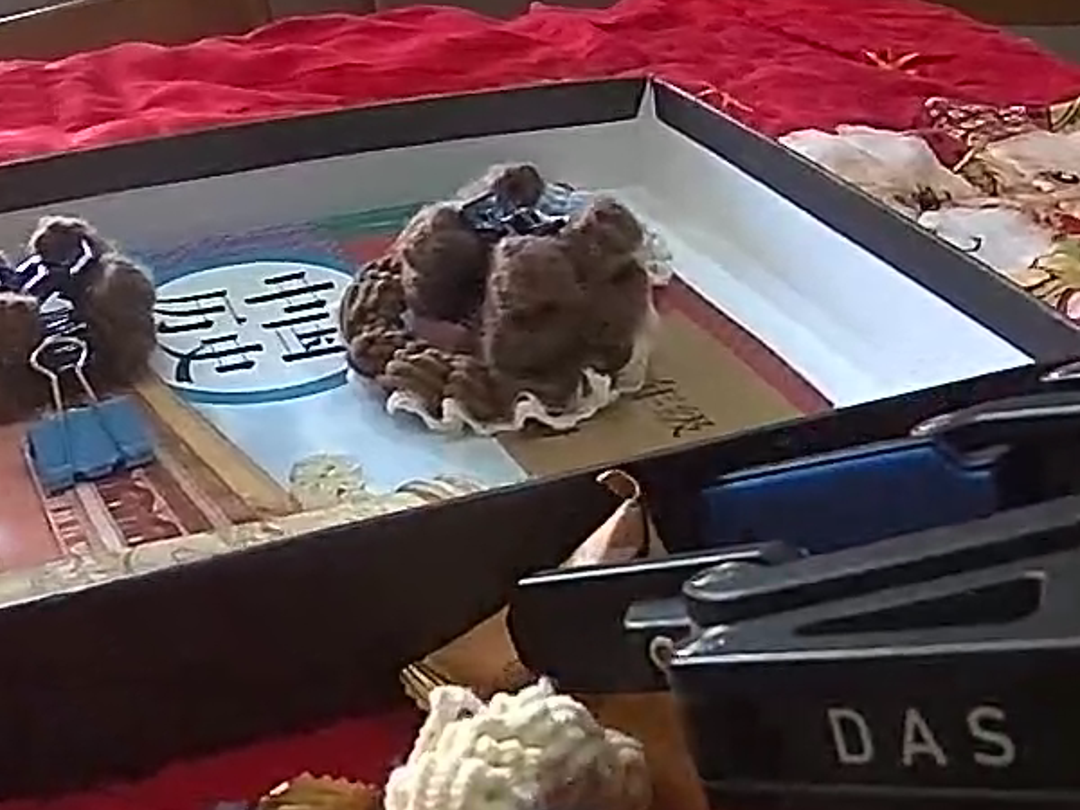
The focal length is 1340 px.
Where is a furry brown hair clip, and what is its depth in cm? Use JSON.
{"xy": [508, 303], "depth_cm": 29.4}
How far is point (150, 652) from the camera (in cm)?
21.7
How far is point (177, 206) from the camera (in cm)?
39.6
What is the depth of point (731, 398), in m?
0.321
